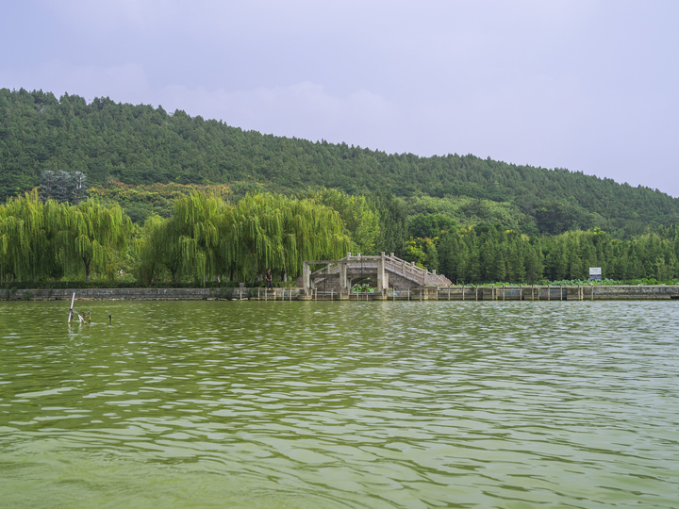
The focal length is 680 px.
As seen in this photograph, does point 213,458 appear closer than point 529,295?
Yes

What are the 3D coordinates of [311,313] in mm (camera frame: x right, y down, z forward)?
(-1335, 2845, 32700)

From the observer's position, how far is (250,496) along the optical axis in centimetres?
569

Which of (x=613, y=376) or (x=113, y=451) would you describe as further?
(x=613, y=376)

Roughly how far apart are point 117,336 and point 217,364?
745cm

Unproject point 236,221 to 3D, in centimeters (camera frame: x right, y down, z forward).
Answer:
(-715, -224, 4720)

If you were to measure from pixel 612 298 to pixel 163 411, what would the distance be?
46.3 meters

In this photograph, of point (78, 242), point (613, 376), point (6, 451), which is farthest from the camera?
point (78, 242)

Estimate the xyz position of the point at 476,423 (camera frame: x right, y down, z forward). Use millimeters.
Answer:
(1668, 2059, 8213)

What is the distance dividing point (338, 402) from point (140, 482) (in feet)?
12.9

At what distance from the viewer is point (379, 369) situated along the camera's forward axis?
12.9 m

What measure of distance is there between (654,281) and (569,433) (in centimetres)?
5523

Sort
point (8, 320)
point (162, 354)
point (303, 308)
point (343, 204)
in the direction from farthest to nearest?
point (343, 204) → point (303, 308) → point (8, 320) → point (162, 354)

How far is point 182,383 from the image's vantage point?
11.5m

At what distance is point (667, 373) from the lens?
1212 centimetres

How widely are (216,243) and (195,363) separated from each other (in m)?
33.7

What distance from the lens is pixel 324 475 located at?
20.4ft

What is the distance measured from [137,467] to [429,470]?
278 centimetres

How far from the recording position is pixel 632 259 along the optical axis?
74961 mm

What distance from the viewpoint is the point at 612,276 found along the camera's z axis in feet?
248

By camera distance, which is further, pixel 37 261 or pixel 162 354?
pixel 37 261

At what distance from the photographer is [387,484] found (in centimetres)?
591

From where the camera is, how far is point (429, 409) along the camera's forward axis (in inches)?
357
